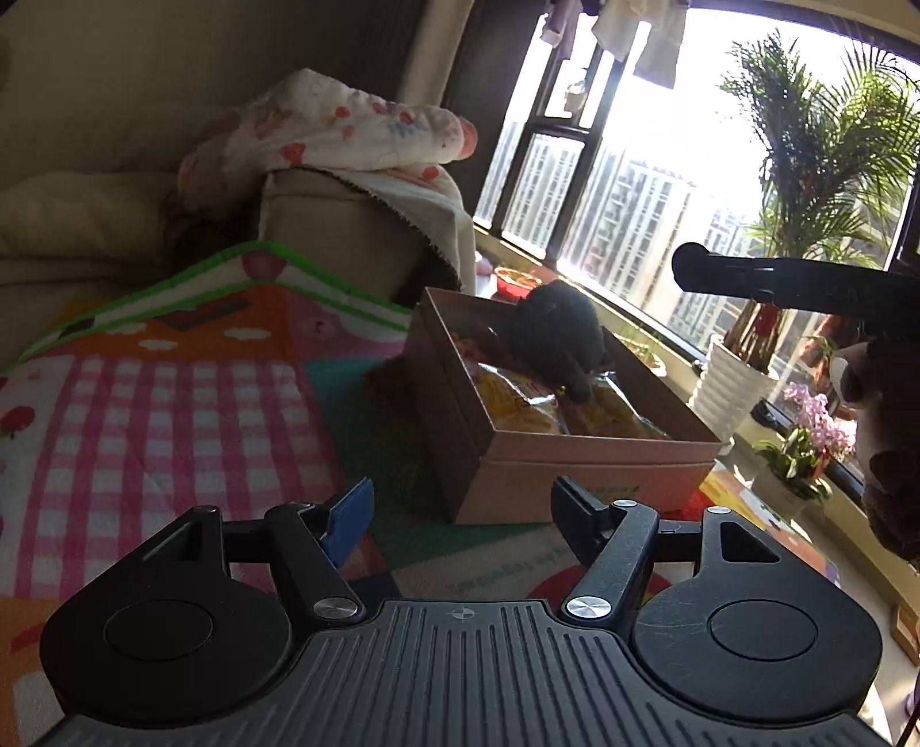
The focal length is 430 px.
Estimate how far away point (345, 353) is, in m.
0.361
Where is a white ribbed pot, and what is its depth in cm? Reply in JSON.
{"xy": [729, 387], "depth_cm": 144.1}
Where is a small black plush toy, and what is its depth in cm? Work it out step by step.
Location: (557, 338)
Edge pixels: (516, 307), (600, 362)
Apparent size = sqrt((600 - 516)^2 + (362 - 307)^2) = 100 px
Real size ≈ 8.6 cm
Distance from the camera = focal length * real size / apparent size = 430 * 8.6 / 100 = 37.0 cm
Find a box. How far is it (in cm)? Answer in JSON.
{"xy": [496, 476], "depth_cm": 21.6}
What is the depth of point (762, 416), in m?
1.586
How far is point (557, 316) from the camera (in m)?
0.347
